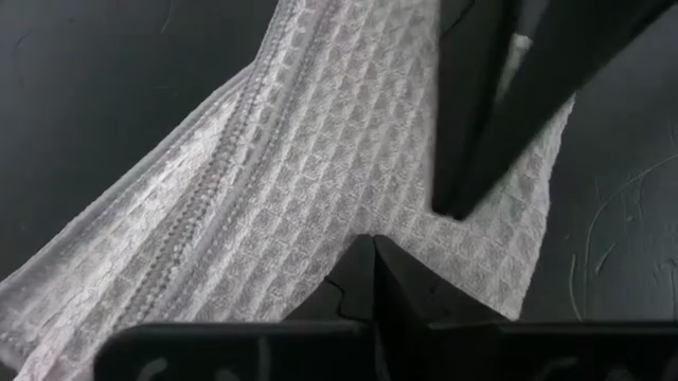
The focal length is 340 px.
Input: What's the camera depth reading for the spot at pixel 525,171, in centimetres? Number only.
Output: 12.1
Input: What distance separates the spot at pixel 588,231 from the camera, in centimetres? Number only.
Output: 12.0
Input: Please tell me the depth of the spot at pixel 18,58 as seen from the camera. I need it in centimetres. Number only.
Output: 12.6
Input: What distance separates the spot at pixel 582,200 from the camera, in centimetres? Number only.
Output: 12.4
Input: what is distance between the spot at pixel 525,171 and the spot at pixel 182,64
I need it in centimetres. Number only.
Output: 13.3
